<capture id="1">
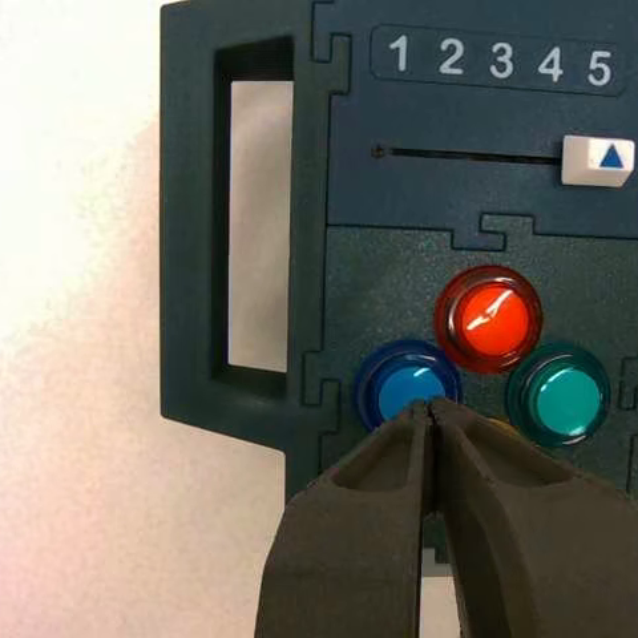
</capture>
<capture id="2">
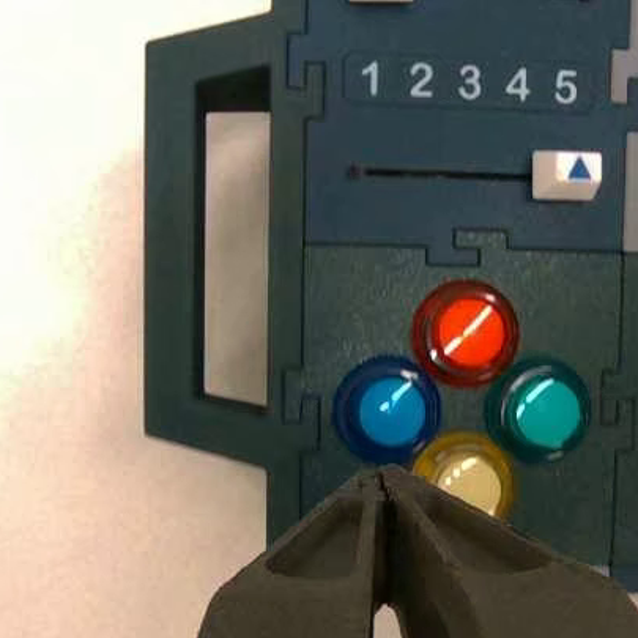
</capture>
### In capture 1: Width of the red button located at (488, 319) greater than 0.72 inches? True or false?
true

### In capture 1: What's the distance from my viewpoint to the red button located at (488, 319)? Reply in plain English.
The red button located at (488, 319) has a depth from the camera of 6.5 inches.

